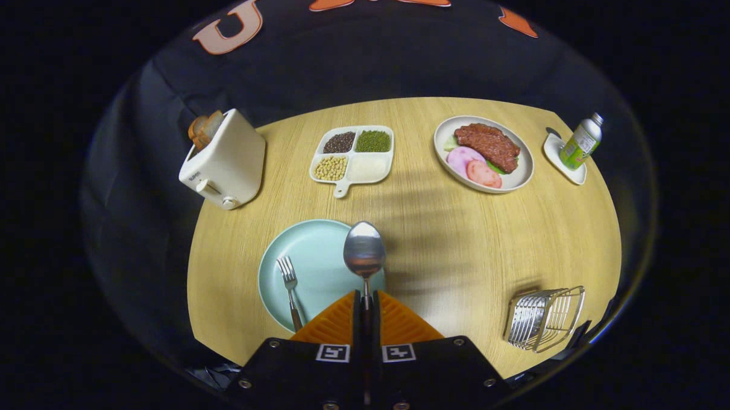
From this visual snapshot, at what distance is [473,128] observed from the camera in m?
0.334

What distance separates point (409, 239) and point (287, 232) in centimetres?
19.5

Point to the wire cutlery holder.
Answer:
(545,318)

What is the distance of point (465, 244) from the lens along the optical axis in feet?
0.865

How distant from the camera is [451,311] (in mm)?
223

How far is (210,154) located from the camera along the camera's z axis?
25.0cm

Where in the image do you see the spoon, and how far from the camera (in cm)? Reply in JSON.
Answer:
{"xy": [365, 253], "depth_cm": 14.7}

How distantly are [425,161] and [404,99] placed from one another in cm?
27.7

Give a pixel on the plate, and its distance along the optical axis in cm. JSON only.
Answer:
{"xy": [314, 259], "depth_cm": 29.6}

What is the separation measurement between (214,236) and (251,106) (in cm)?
55.6

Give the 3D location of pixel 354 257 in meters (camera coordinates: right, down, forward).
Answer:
(-0.008, 0.047, 0.147)

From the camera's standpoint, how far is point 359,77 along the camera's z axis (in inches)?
17.54

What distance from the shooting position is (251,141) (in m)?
0.399

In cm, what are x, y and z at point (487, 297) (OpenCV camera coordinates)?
(18.0, 15.4, 21.7)

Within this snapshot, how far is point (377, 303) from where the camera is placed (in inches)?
4.52

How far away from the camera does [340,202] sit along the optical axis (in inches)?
13.68

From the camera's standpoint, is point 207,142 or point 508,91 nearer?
point 207,142

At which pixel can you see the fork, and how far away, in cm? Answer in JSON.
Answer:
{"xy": [290, 289], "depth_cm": 27.1}

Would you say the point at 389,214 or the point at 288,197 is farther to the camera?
the point at 288,197

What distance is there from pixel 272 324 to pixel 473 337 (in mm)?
330

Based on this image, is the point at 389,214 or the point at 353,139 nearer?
the point at 389,214
